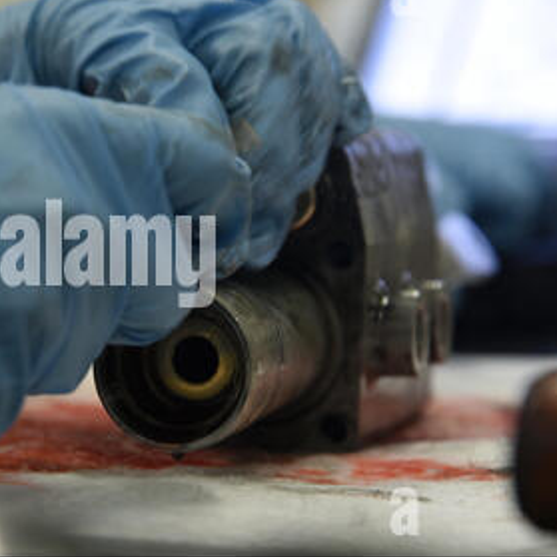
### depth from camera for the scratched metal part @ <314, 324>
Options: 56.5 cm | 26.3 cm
56.5 cm

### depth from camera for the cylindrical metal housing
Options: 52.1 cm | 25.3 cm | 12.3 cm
52.1 cm

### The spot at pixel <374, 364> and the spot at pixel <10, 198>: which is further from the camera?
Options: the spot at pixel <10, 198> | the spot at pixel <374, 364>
the spot at pixel <374, 364>

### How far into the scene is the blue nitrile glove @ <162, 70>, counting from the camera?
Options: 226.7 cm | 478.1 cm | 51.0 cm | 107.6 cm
51.0 cm

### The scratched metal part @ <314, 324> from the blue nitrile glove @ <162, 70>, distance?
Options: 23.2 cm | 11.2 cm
11.2 cm

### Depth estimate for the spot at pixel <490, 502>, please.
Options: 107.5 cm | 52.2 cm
52.2 cm

